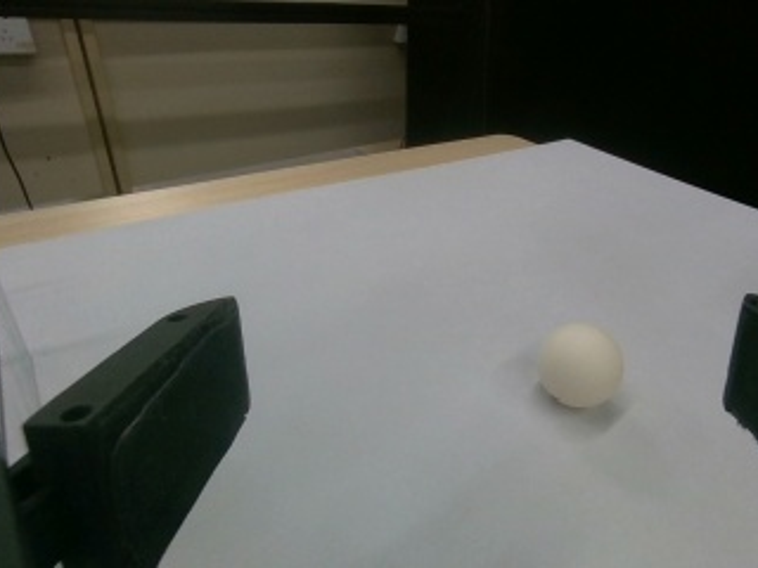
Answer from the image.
Input: What is the depth value of the ball at (581, 363) in inches? A rough figure will do. Leave out the unit.
Output: 9
Input: Would the ball at (581, 363) go between two walls 2.2 in apart? Return a boolean.
Output: True
